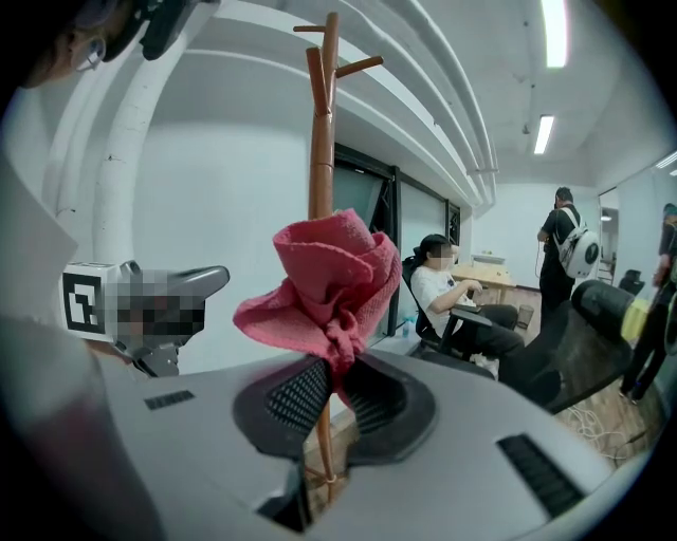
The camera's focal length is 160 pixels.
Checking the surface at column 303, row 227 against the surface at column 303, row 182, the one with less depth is the surface at column 303, row 227.
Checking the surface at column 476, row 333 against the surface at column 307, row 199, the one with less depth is the surface at column 307, row 199.
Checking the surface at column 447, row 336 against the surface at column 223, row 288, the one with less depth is the surface at column 223, row 288.
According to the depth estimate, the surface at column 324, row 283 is 8.6 centimetres from the camera.
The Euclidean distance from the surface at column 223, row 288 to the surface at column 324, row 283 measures 50.8 centimetres.
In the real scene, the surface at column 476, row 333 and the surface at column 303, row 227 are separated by 108.5 centimetres, point to point.
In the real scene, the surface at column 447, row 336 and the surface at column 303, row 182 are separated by 110.4 centimetres, point to point.
